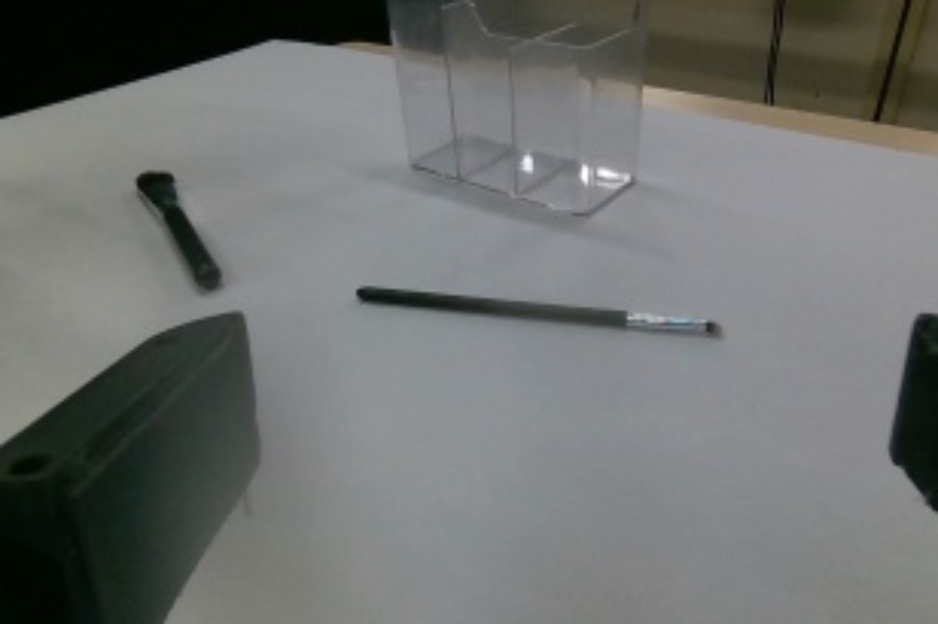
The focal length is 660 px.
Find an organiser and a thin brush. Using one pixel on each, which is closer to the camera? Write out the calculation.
Organiser: at (522, 89), depth ≈ 31.7 cm
Thin brush: at (531, 308), depth ≈ 26.8 cm
Depths: 26.8 < 31.7
Closer: thin brush
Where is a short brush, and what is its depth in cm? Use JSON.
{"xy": [181, 229], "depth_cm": 32.8}
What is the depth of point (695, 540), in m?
0.181
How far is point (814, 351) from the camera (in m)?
0.243
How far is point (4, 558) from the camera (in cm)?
5.5
